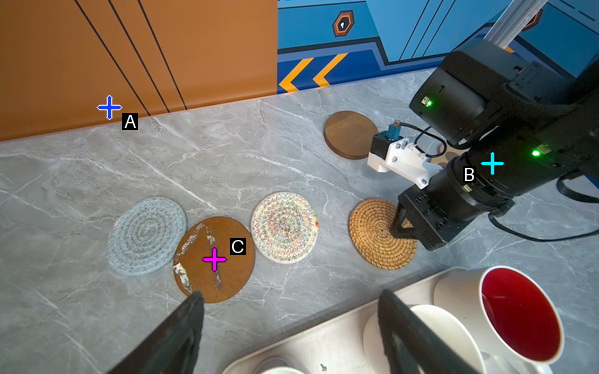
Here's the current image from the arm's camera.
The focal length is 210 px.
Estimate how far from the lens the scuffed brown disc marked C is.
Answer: 292 millimeters
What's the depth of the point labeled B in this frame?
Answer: 185 millimeters
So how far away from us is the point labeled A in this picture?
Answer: 403 millimeters
